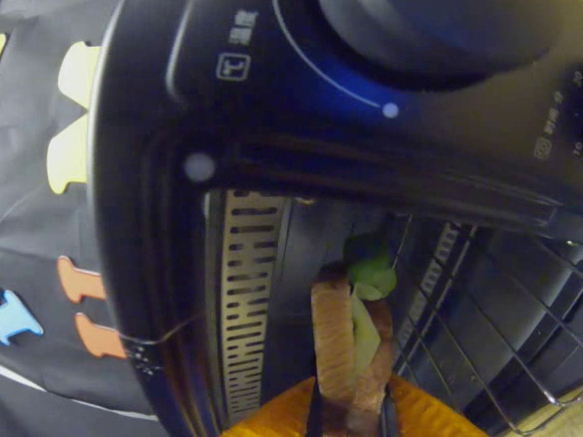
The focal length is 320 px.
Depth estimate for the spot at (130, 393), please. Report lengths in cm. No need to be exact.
69 cm
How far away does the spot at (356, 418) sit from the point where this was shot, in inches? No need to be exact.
4 in
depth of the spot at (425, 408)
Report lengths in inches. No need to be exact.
4 in
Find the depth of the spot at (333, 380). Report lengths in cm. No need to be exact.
11 cm
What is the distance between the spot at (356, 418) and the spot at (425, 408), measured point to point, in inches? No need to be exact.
1 in
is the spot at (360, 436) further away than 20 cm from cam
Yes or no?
No
